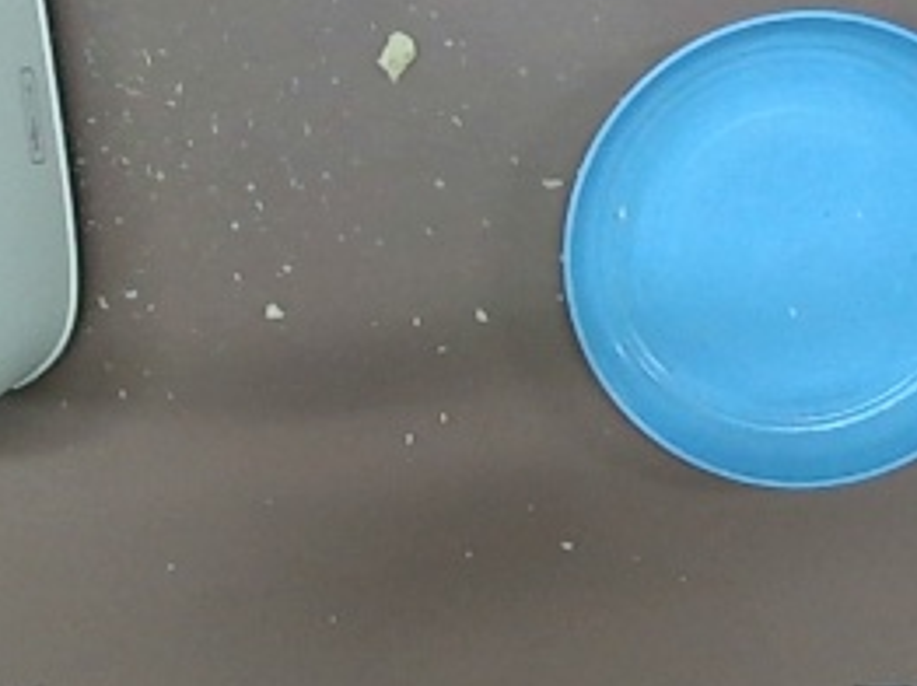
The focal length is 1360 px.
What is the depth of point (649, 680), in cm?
60.9
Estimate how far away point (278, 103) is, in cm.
57.2
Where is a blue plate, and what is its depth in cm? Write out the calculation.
Location: (803, 260)
Edge pixels: (805, 15), (805, 484)
Size in pixels = 484 − 15 = 469 px
Actual size ≈ 19.8 cm
Depth = focal length × actual size ÷ size in pixels = 1360 × 19.8 ÷ 469 = 57.4 cm
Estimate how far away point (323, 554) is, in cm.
60.1
